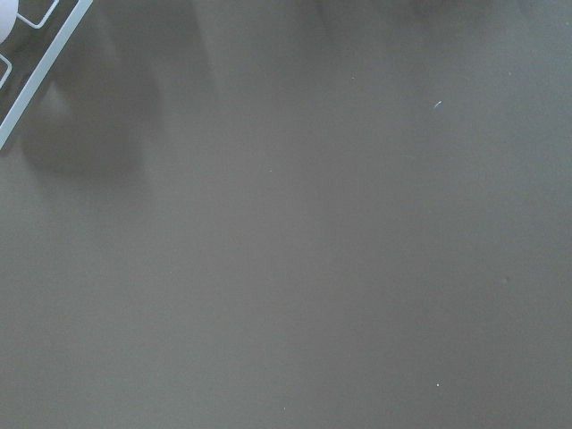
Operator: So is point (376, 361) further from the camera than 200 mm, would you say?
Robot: yes
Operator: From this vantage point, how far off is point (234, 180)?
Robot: Around 385 mm.
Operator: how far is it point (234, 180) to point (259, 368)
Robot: Looks like 169 mm.
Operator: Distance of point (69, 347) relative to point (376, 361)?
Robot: It comes to 275 mm.
